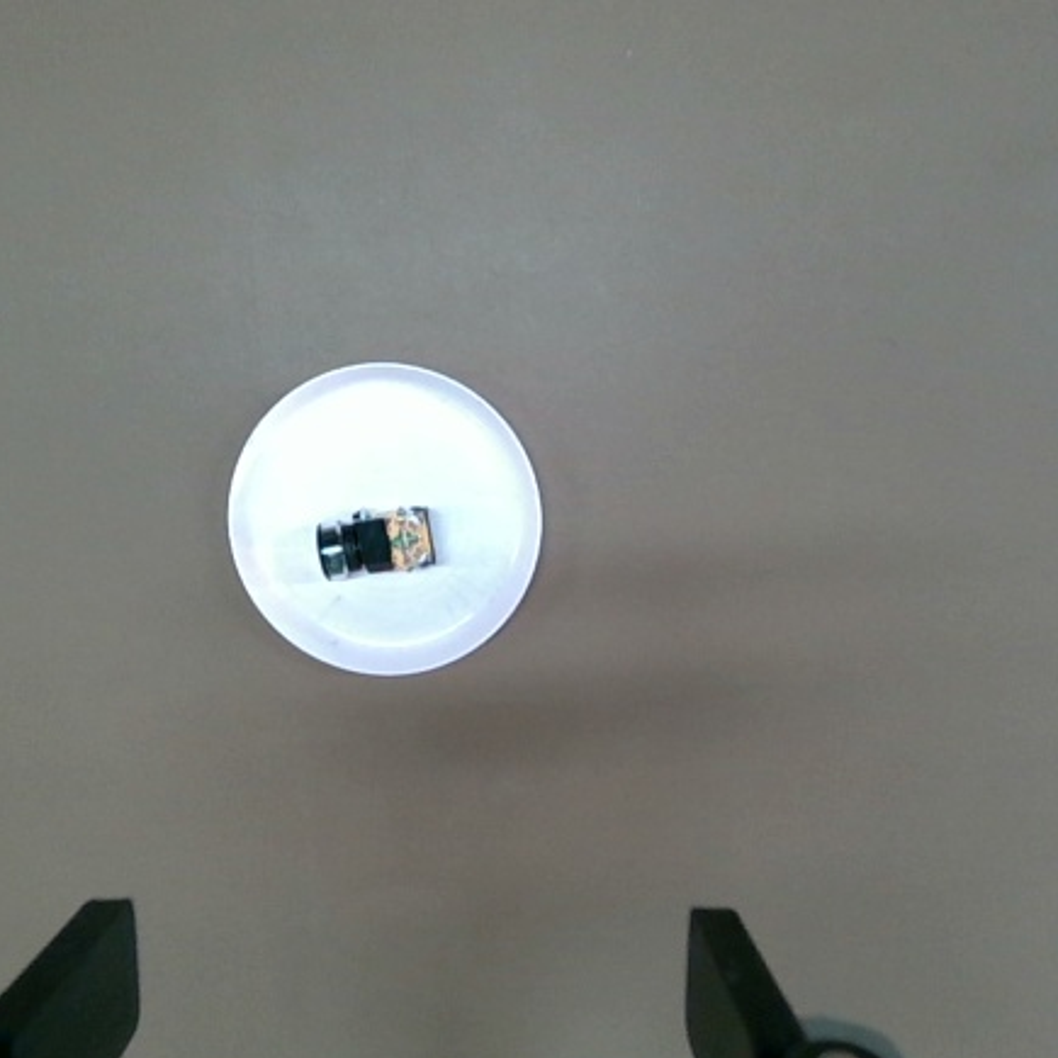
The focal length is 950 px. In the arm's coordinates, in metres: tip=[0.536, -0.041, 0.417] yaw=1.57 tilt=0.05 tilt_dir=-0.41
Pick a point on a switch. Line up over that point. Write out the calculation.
Switch: pixel (375, 543)
Where the gripper would land: (473, 570)
Offset right in the image ~ -0.056 m
Offset up in the image ~ 0.020 m
Image right, in the arm's axes = (cos(yaw), sin(yaw)) = (cos(1.57), sin(1.57)) = (0.001, 1.000)
Image up, in the arm's axes = (-sin(yaw), cos(yaw)) = (-1.000, 0.001)
Move = offset right * image right + offset up * image up = -0.056 * (0.001, 1.000) + 0.020 * (-1.000, 0.001) = (-0.020, -0.056) m
New position = tip + move = (0.536, -0.041) + (-0.020, -0.056) = (0.516, -0.097) m
Length of the move = sqrt((-0.020)**2 + (-0.056)**2) = 0.059 m
Lined up to begin with (within 0.02 m)? 0.059 >= 0.02, so no
